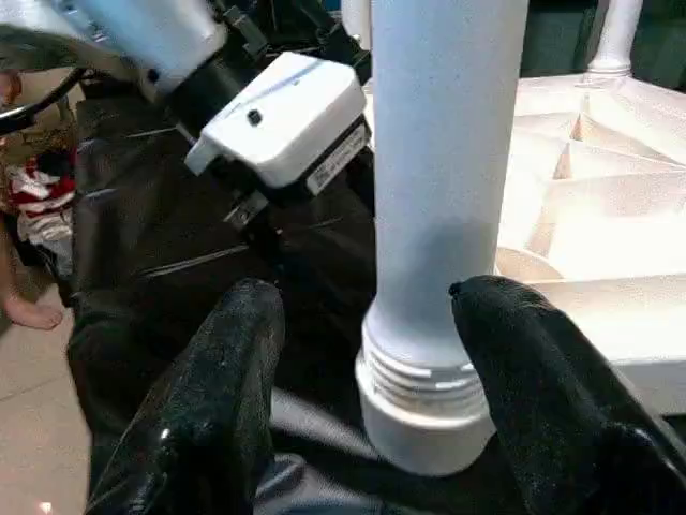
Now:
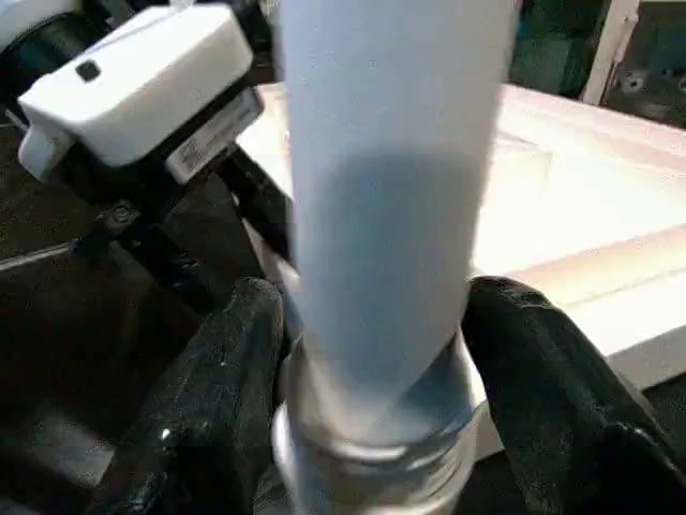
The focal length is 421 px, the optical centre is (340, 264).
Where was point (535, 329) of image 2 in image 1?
on the gripper
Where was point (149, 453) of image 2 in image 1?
on the gripper
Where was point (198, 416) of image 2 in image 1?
on the gripper
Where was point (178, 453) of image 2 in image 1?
on the gripper
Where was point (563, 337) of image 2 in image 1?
on the gripper
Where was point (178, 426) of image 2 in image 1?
on the gripper
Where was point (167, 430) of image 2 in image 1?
on the gripper
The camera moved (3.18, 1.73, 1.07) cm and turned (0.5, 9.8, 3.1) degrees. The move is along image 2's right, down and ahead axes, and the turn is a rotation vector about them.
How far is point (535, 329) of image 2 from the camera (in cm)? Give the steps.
Same point in image 1: it moves with the camera, so can't triangulate
Depth ≈ 6.3 cm
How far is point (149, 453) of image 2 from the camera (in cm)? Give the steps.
Same point in image 1: it moves with the camera, so can't triangulate
Depth ≈ 4.8 cm
